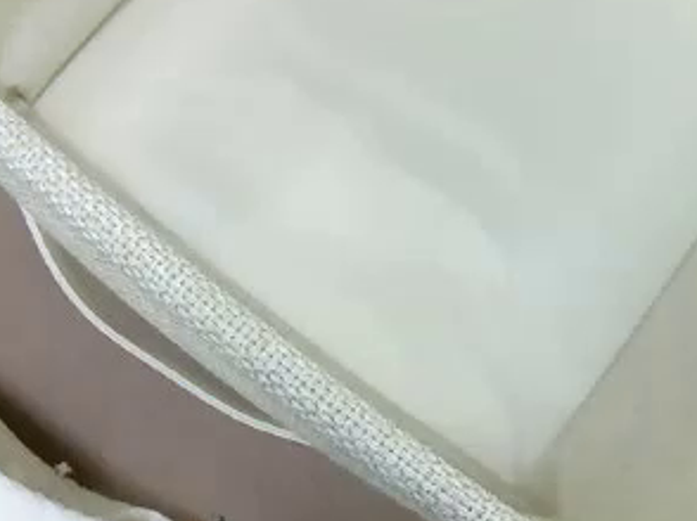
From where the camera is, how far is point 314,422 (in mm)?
122

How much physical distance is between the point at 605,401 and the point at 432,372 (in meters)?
0.051

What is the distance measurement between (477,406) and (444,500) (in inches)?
5.26

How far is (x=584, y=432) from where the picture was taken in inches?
9.30

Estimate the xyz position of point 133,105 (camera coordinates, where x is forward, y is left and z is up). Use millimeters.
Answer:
(266, 69, 49)

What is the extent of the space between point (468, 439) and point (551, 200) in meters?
0.078

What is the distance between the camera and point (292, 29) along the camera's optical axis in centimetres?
27.2

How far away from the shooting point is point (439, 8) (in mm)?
274

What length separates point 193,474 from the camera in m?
0.246

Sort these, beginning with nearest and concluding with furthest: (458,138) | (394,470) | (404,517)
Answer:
(394,470)
(404,517)
(458,138)

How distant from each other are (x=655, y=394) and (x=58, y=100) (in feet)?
0.663

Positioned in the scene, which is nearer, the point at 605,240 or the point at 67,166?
the point at 67,166

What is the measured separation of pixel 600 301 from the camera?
0.827 feet

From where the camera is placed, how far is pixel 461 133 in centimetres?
26.4

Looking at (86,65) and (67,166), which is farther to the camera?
(86,65)

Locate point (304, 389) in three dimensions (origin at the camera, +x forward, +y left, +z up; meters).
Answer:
(0.119, 0.006, -0.018)

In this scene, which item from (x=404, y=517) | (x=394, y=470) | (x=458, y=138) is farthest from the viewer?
(x=458, y=138)

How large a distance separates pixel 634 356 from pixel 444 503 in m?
0.144

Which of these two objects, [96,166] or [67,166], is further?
[96,166]

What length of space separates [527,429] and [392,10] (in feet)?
0.460

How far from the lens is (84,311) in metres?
0.240

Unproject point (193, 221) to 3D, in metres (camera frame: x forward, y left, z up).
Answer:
(0.259, 0.047, 0.012)

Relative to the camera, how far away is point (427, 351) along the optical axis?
25.0cm
